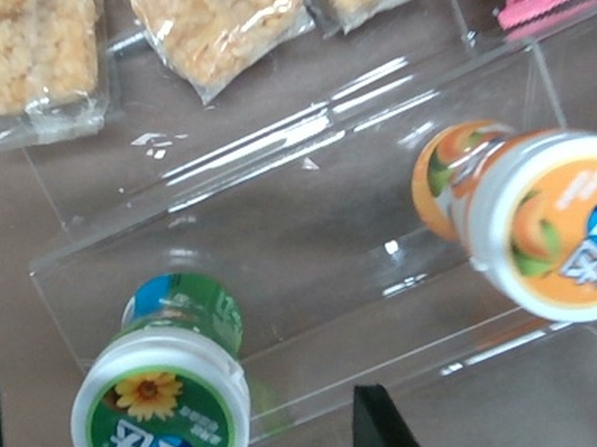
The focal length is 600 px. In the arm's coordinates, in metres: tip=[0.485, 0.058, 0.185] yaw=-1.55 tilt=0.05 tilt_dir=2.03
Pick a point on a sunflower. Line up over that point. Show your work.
Sunflower: pixel (161, 410)
Going straight down, the gripper lands at: (193, 344)
Error right in the picture ≈ -0.009 m
Error up in the picture ≈ -0.019 m
Picture right, in the arm's axes = (cos(yaw), sin(yaw)) = (cos(-1.55), sin(-1.55)) = (0.021, -1.000)
Picture up, in the arm's axes = (-sin(yaw), cos(yaw)) = (1.000, 0.021)
Move = error right × picture right + error up × picture up = -0.009 × (0.021, -1.000) + (-0.019) × (1.000, 0.021) = (-0.019, 0.009) m
Goal = tip + move = (0.485, 0.058) + (-0.019, 0.009) = (0.466, 0.067) m
Length of the move = √((-0.019)² + 0.009²) = 0.021 m
Already lined up (within 0.02 m)? 0.021 ≥ 0.02, so no
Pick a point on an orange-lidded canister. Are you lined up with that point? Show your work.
Orange-lidded canister: pixel (565, 225)
Going straight down, the gripper lands at: (193, 344)
Error right in the picture ≈ 0.107 m
Error up in the picture ≈ 0.038 m
Picture right, in the arm's axes = (cos(yaw), sin(yaw)) = (cos(-1.55), sin(-1.55)) = (0.021, -1.000)
Picture up, in the arm's axes = (-sin(yaw), cos(yaw)) = (1.000, 0.021)
Move = error right × picture right + error up × picture up = 0.107 × (0.021, -1.000) + 0.038 × (1.000, 0.021) = (0.040, -0.106) m
Goal = tip + move = (0.485, 0.058) + (0.040, -0.106) = (0.525, -0.048) m
Length of the move = √(0.040² + (-0.106)²) = 0.113 m
Lined up (within 0.02 m)? 0.113 ≥ 0.02, so no
